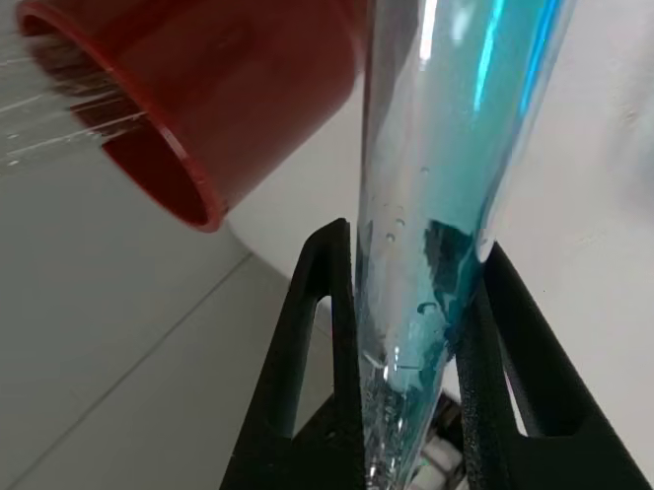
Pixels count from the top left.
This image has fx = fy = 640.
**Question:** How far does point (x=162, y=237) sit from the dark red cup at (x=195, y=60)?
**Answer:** 36 cm

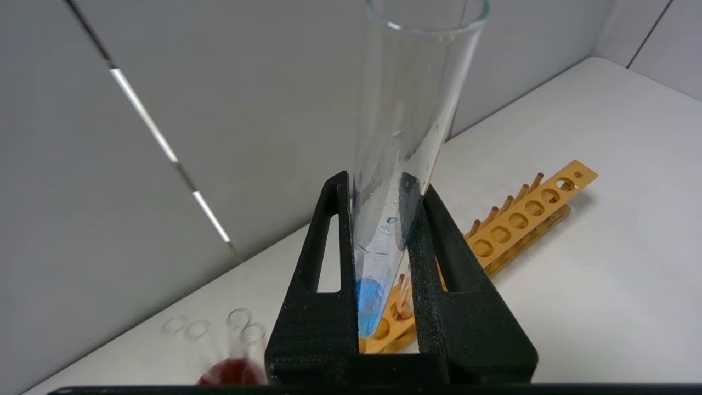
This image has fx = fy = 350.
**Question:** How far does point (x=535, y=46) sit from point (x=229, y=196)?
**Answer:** 55 cm

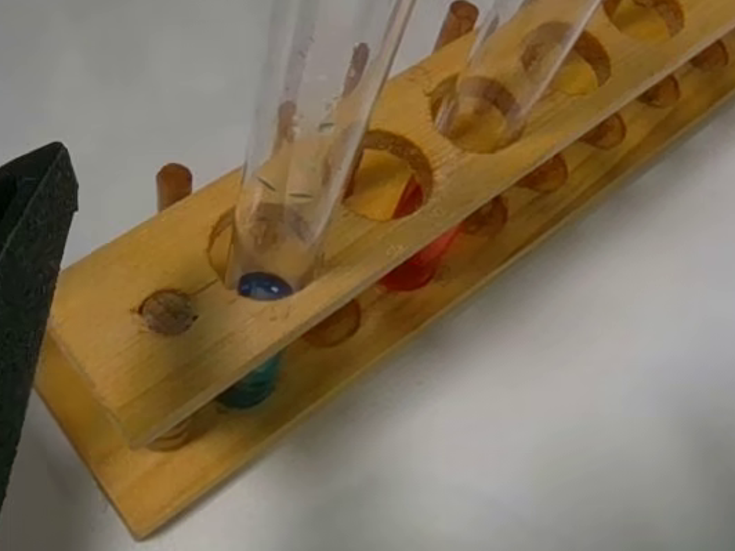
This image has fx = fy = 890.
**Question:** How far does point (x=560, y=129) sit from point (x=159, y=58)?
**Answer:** 16 cm

